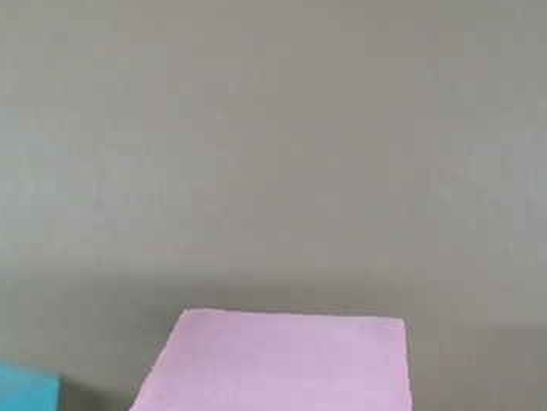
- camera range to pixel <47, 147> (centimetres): 34.7
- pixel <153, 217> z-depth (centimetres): 32.9
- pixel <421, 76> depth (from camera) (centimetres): 29.7
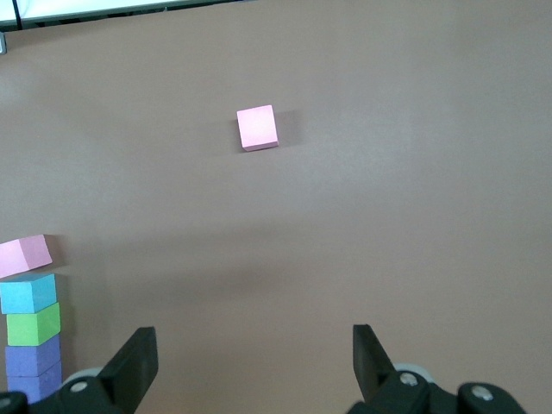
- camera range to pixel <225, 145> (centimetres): 62.1
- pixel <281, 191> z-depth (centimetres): 62.2
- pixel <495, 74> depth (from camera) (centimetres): 58.4
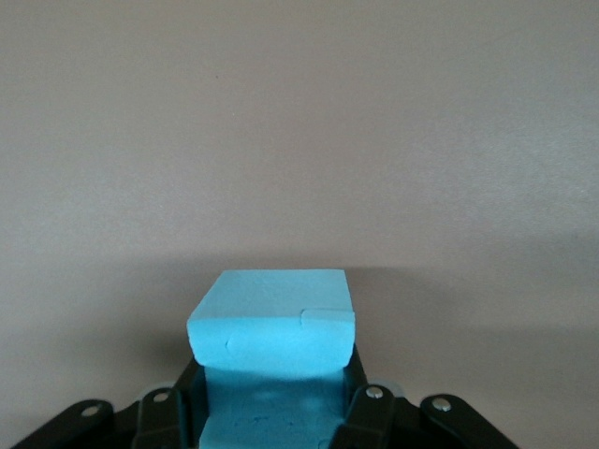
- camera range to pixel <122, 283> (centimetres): 27.1
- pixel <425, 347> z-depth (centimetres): 23.1
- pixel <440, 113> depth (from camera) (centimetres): 22.7
